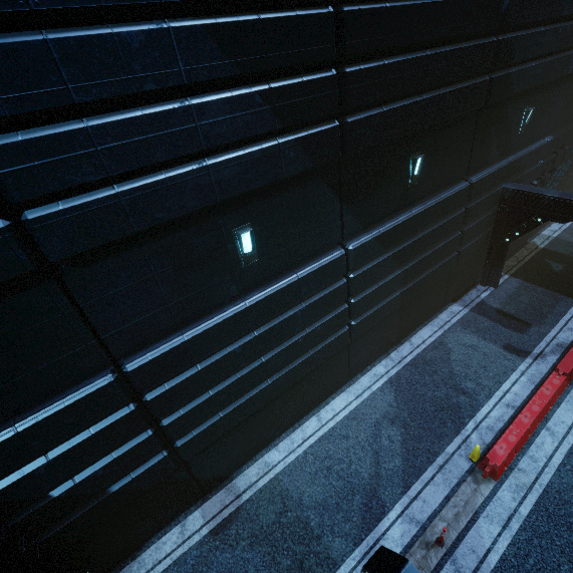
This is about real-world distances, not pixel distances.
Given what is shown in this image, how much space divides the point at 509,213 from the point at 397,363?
7.67 m

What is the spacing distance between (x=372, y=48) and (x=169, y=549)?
13.1m

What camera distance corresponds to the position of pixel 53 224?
182 inches

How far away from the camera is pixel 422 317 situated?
44.9 ft

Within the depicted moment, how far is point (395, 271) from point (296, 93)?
21.7 ft

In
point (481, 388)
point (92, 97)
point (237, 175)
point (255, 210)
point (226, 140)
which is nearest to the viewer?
point (92, 97)

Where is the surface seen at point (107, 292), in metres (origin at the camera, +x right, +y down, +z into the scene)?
(-3.08, 0.09, 5.65)

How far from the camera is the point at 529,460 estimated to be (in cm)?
919

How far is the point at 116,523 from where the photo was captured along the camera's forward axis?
26.7ft

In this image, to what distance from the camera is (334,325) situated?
969 cm

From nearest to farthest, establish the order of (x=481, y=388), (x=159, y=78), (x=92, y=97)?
(x=92, y=97), (x=159, y=78), (x=481, y=388)

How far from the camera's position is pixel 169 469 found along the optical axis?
26.6ft

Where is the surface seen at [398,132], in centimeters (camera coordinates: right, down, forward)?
(282, -385, 784)

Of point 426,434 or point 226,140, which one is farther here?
point 426,434

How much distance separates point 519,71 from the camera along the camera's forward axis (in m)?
9.84

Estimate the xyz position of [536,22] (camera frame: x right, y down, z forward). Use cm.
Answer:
(766, -809, 937)

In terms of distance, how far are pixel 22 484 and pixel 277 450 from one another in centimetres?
661

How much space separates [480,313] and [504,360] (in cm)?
263

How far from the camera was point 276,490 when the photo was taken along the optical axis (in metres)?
9.65

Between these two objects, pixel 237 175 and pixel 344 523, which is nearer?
pixel 237 175

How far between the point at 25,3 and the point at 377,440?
39.4 ft

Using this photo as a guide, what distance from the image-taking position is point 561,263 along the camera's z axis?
51.7 feet

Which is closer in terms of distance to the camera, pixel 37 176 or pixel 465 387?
pixel 37 176
